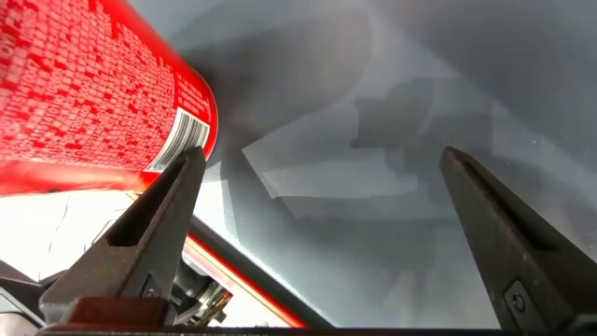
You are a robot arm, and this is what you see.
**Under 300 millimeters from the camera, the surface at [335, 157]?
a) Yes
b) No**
a)

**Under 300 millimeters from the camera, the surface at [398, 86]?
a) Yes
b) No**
a)

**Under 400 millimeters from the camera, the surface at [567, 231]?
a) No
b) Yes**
b)

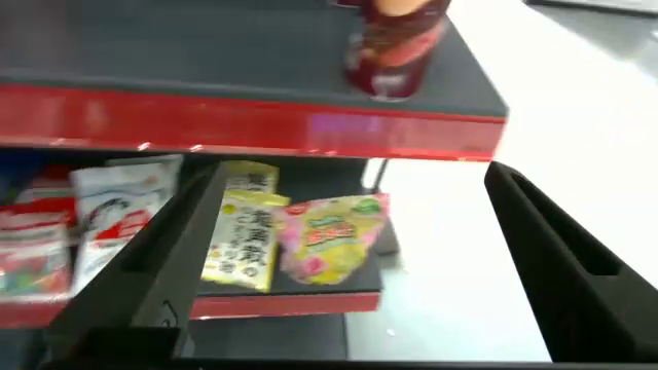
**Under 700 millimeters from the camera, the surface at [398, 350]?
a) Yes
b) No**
b)

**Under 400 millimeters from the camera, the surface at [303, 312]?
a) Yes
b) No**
b)

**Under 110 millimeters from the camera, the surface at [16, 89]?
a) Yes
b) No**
b)

